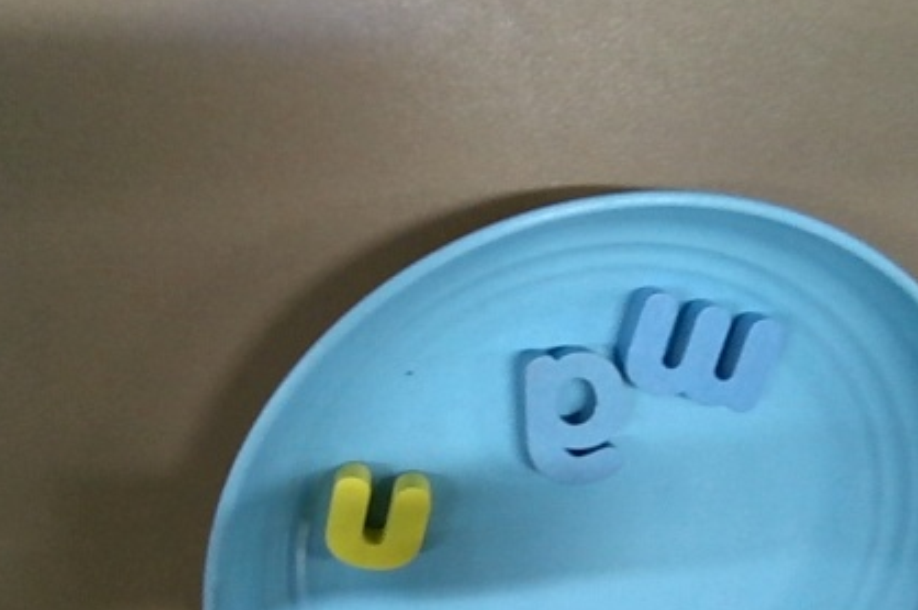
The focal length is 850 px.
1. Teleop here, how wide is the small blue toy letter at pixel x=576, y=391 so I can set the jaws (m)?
0.025 meters
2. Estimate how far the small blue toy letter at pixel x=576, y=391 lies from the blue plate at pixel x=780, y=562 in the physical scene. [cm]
7.9 centimeters
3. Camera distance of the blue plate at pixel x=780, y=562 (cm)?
23.0 centimeters
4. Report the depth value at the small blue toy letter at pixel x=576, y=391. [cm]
20.2 centimeters
